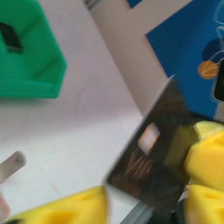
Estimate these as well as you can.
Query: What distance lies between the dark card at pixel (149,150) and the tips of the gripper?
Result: About 0.8 in.
